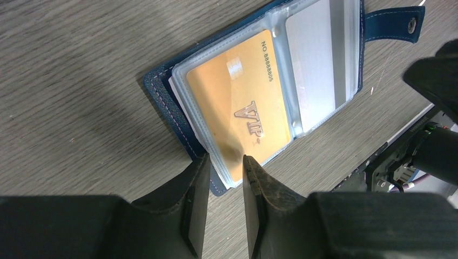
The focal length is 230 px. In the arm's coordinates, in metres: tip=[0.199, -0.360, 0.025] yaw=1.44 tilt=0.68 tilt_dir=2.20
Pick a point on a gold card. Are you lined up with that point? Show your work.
Gold card: at (234, 82)
Where the gripper would land if lowered vertically: (224, 158)
Offset right in the image ~ 0.006 m
Offset up in the image ~ 0.048 m
Image right, in the arm's axes = (cos(yaw), sin(yaw)) = (cos(1.44), sin(1.44)) = (0.130, 0.991)
Image up, in the arm's axes = (-sin(yaw), cos(yaw)) = (-0.991, 0.130)
Move = offset right * image right + offset up * image up = 0.006 * (0.130, 0.991) + 0.048 * (-0.991, 0.130) = (-0.047, 0.012) m
Goal = tip + move = (0.199, -0.360) + (-0.047, 0.012) = (0.152, -0.348) m
Length of the move = sqrt((-0.047)**2 + 0.012**2) = 0.049 m
Lined up (within 0.02 m)? 0.049 >= 0.02, so no
